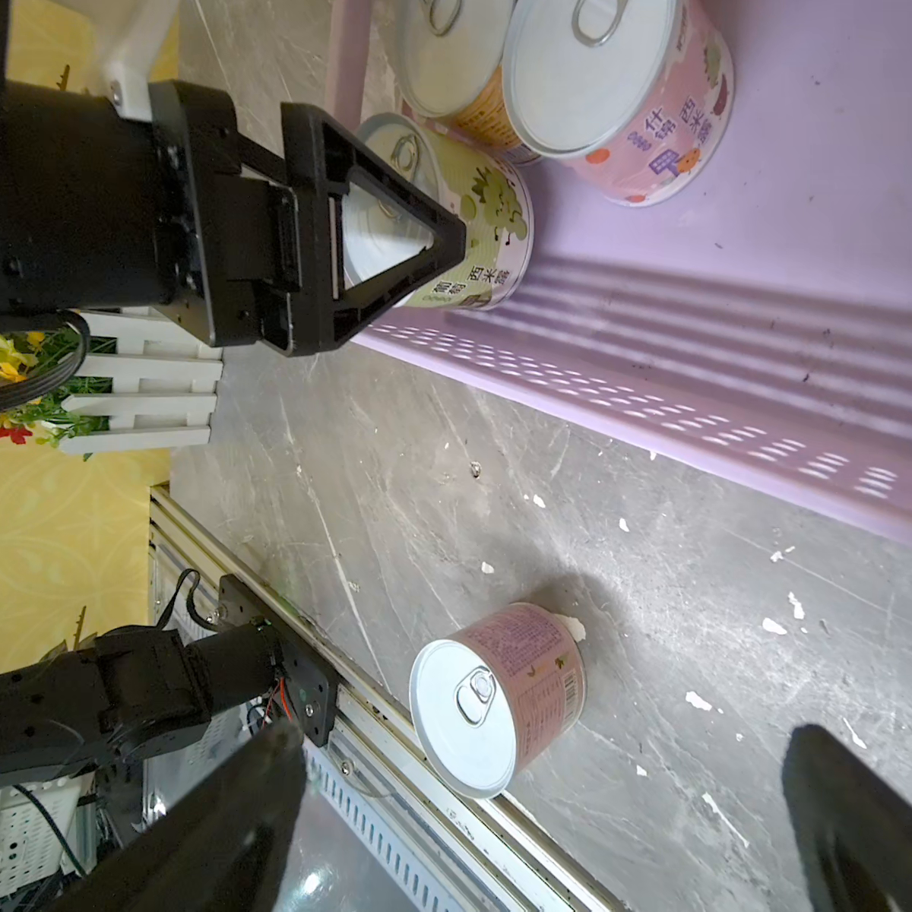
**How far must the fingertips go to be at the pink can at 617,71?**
~20.6 cm

